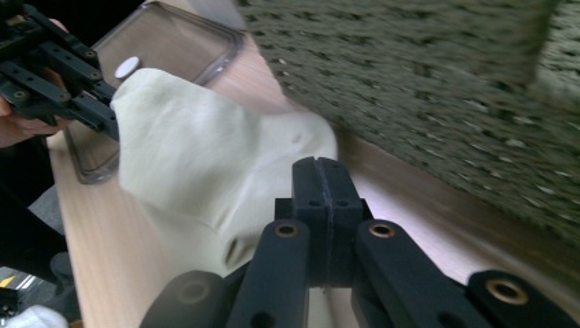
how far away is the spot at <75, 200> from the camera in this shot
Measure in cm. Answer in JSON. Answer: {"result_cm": 26.2}
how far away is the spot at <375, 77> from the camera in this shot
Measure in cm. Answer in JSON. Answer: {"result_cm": 12.2}
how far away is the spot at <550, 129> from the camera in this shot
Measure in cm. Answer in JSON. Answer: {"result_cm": 8.1}
